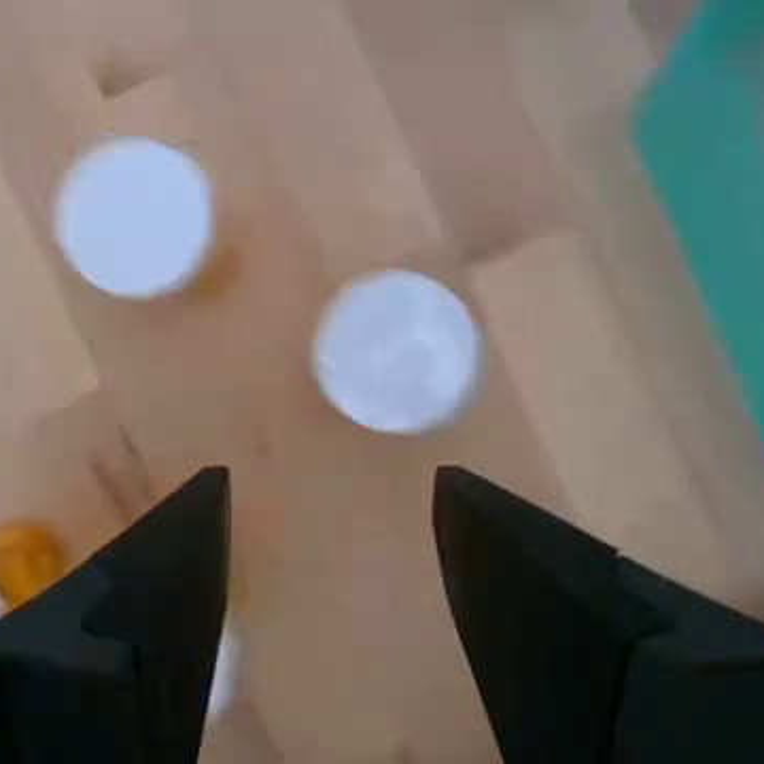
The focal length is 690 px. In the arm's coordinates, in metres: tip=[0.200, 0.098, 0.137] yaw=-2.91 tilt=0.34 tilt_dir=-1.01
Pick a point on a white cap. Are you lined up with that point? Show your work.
White cap: at (136, 194)
Going straight down, the gripper lands at: (358, 420)
Error right in the image ≈ -0.061 m
Error up in the image ≈ 0.068 m
Image right, in the arm's axes = (cos(yaw), sin(yaw)) = (cos(-2.91), sin(-2.91)) = (-0.973, -0.230)
Image up, in the arm's axes = (-sin(yaw), cos(yaw)) = (0.230, -0.973)
Move = error right · image right + error up · image up = -0.061 · (-0.973, -0.230) + 0.068 · (0.230, -0.973) = (0.075, -0.052) m
Goal = tip + move = (0.200, 0.098) + (0.075, -0.052) = (0.275, 0.046) m
Length of the move = √(0.075² + (-0.052)²) = 0.091 m
Lined up (within 0.02 m)? 0.091 ≥ 0.02, so no
